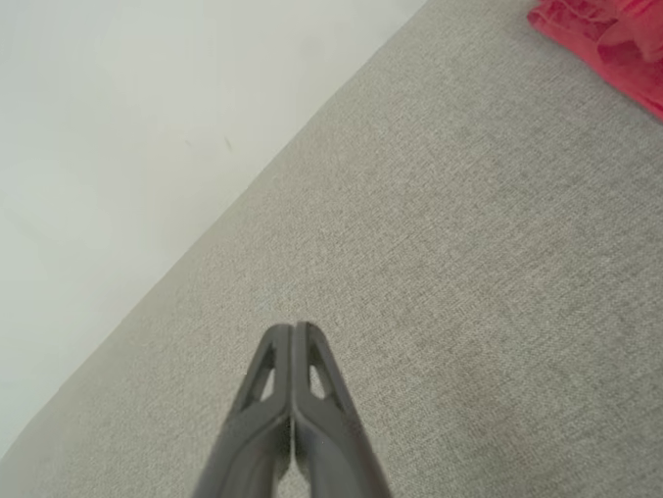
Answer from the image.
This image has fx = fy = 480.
The spot at (435, 217) is at a depth of 8.9 inches.
The camera is separated from the spot at (450, 300) by 7.6 inches.
The depth gap between the spot at (595, 28) and the farther spot at (241, 8) is 13.2 inches.
Going straight from the spot at (651, 336) to the spot at (241, 8) covers 20.7 inches.
Of the two, the spot at (651, 336) and the spot at (8, 411), the farther is the spot at (8, 411).
The photo places the spot at (14, 36) at a depth of 20.6 inches.
